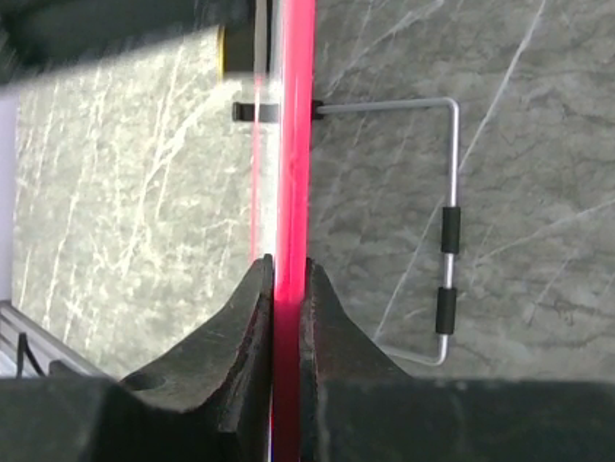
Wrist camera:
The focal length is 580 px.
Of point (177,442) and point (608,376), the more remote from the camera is point (608,376).
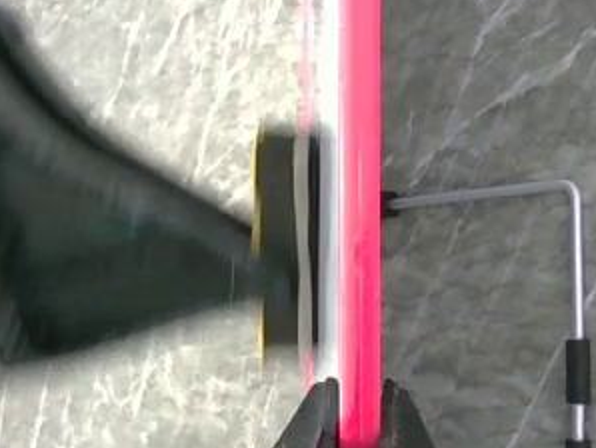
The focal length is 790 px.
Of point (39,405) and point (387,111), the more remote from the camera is point (39,405).
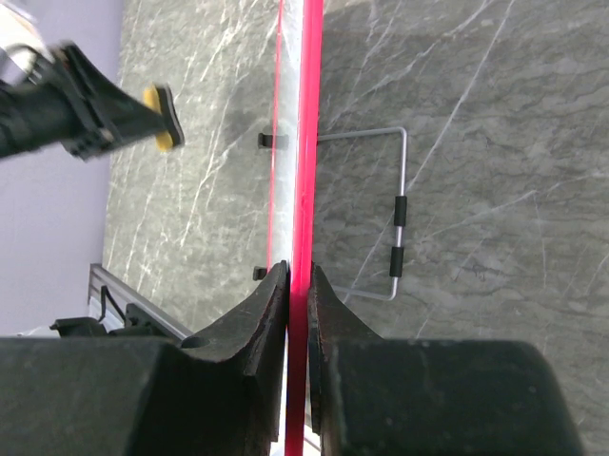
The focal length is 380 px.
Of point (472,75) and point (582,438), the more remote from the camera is point (472,75).
